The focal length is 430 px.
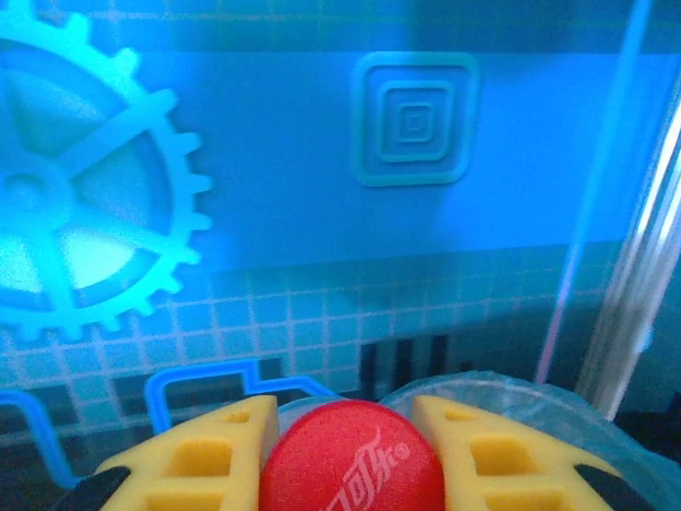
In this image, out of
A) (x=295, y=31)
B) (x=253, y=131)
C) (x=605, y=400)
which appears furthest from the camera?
(x=605, y=400)

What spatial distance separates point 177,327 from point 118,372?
81 mm

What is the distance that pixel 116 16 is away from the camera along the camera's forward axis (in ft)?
1.012

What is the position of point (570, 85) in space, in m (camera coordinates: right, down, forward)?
(0.212, -0.157, 0.392)

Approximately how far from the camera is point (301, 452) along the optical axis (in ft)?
0.248

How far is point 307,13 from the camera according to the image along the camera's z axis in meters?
0.330

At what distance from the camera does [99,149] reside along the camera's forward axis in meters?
0.343

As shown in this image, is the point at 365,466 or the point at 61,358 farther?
the point at 61,358

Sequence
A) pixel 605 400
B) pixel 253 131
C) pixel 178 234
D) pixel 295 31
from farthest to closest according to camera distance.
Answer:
1. pixel 605 400
2. pixel 178 234
3. pixel 253 131
4. pixel 295 31

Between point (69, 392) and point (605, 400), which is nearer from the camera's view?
point (69, 392)

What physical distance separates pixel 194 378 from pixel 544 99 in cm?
44.4

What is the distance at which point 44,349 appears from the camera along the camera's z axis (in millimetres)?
405

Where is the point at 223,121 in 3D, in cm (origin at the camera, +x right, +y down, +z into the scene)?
(-9.6, -11.0, 35.2)

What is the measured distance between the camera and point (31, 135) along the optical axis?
0.330 meters

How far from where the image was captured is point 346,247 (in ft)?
1.388

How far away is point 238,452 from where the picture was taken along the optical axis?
0.067 m

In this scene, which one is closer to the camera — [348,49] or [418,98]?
[348,49]

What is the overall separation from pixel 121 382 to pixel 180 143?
0.257 m

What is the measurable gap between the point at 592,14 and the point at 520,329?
331 millimetres

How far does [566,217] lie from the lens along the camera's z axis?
45.4 centimetres

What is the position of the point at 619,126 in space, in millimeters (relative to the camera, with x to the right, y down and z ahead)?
(276, -128, 418)

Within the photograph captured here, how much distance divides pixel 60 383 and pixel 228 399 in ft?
0.547

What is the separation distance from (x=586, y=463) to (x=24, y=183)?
1.357 ft
